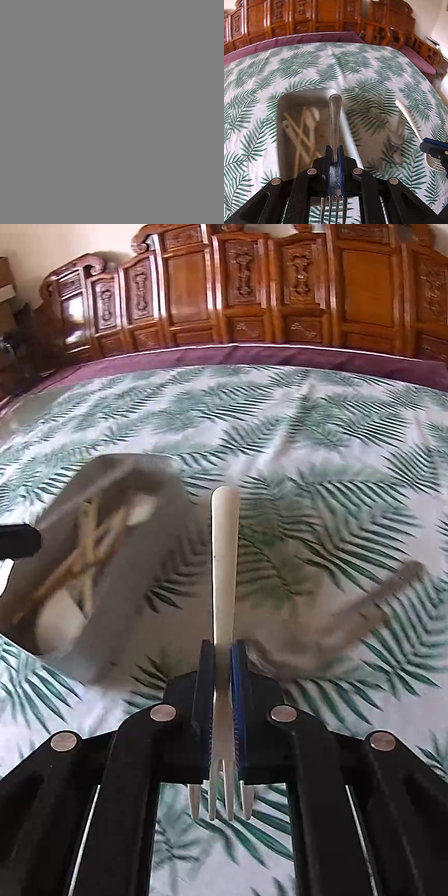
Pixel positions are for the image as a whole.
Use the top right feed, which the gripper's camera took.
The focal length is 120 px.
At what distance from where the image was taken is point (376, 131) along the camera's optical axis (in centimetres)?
25.5

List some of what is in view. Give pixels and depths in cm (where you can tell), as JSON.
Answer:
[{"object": "white spoon", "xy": [312, 117], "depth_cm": 24.1}, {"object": "metal fork", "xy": [335, 121]}, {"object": "palm-leaf tablecloth", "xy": [240, 112], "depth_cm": 24.1}, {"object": "grey tray", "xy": [289, 102], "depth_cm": 23.4}]

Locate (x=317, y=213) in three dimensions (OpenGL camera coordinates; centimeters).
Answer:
(-3.2, -17.7, -14.5)

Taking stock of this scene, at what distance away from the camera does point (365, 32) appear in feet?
2.821

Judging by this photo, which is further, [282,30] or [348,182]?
[282,30]

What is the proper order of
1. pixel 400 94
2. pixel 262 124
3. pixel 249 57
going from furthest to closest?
1. pixel 249 57
2. pixel 400 94
3. pixel 262 124

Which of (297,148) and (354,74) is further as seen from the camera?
(354,74)

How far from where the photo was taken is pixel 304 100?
9.76 inches

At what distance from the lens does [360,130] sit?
252 mm

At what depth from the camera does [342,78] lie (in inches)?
13.81

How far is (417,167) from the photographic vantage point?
20.9 centimetres

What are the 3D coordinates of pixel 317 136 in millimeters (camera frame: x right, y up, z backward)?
(-37, -49, -224)

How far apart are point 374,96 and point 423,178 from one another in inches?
10.46

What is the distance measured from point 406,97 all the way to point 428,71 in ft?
2.967

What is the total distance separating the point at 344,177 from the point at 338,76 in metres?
0.320

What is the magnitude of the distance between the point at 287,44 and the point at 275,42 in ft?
0.536

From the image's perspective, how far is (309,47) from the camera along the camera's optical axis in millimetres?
467

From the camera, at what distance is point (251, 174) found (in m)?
0.163
